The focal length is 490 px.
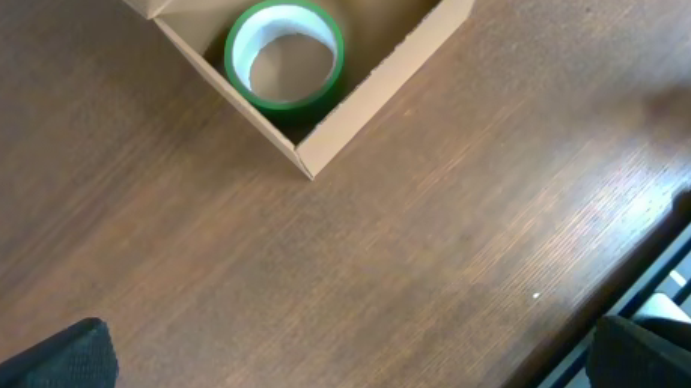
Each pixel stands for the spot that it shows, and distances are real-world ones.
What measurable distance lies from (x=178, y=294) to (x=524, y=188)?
286 mm

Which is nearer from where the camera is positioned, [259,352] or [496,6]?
[259,352]

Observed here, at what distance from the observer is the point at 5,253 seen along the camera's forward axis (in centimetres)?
40.1

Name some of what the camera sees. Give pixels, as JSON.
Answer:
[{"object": "container", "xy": [395, 54]}]

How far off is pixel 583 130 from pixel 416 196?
0.147m

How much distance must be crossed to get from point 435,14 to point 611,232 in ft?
0.720

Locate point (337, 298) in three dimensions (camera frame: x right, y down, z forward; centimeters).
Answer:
(-0.6, 8.0, 38.2)

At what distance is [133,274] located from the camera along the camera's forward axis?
0.393 m

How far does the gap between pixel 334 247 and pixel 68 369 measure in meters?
0.308

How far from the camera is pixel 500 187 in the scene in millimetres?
387

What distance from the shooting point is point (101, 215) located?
1.315 ft

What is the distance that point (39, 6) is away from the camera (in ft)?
1.410

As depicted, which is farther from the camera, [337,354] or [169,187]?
[169,187]

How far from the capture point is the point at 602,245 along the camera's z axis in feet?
1.236

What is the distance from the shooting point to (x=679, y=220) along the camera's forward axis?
376mm

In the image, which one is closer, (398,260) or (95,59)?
(398,260)

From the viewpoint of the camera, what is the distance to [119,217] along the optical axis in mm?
400

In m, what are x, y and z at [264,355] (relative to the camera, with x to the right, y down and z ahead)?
(-0.062, 0.123, 0.380)
